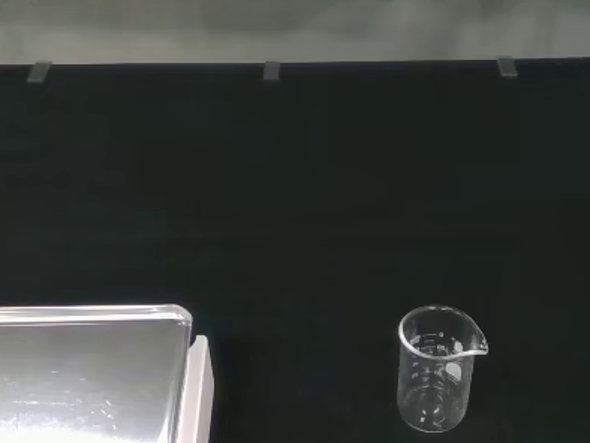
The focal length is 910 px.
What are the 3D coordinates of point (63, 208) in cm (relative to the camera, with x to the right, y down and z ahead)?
(-21.0, -1.1, 84.5)

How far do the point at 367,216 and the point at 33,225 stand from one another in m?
0.297

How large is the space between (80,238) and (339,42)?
45.8 cm

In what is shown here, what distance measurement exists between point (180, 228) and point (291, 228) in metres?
0.099

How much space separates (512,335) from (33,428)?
1.187 ft

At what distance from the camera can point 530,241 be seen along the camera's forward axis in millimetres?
796

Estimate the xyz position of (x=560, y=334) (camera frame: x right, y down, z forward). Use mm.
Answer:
(207, 88, 702)

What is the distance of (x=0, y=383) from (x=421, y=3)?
0.719m

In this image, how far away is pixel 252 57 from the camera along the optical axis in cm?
111.9

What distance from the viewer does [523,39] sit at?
112.8 centimetres

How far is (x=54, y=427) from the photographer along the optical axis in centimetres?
54.1

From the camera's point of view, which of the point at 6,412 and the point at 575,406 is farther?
the point at 575,406

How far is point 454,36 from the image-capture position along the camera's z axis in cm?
112.3

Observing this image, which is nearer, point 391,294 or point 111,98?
point 391,294

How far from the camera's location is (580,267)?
76.8 cm

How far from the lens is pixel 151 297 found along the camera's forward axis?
746mm

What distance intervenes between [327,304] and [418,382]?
149 mm

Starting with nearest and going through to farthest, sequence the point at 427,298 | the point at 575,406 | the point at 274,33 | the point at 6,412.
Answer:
the point at 6,412 → the point at 575,406 → the point at 427,298 → the point at 274,33

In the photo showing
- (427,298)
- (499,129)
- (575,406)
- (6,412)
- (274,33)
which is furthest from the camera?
(274,33)

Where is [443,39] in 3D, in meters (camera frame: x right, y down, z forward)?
(0.182, -0.222, 1.125)

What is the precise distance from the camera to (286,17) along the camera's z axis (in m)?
1.100

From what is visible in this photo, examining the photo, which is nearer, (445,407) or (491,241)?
(445,407)

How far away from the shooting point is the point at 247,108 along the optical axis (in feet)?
3.228
